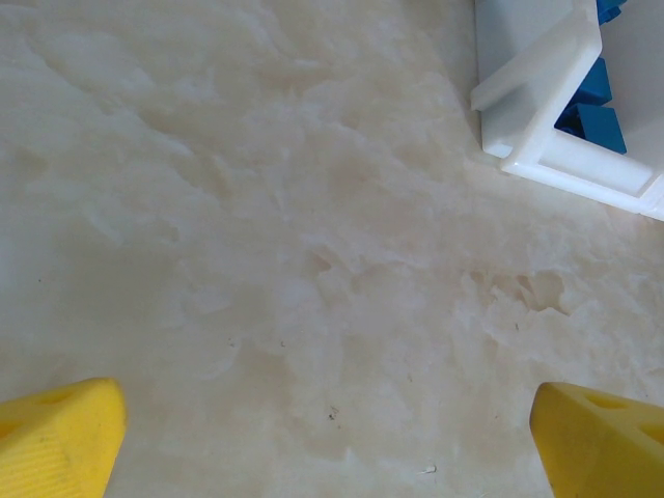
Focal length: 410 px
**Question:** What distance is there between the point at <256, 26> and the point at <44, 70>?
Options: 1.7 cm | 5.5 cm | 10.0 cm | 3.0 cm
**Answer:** 10.0 cm

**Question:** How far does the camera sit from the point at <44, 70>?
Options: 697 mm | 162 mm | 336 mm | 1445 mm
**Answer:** 162 mm

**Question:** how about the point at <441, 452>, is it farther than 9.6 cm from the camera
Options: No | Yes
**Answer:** Yes

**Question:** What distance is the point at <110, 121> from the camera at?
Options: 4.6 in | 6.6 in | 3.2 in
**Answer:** 6.6 in

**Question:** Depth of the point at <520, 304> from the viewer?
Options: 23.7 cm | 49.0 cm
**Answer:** 23.7 cm

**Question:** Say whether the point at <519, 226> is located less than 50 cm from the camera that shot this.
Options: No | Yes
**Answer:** Yes

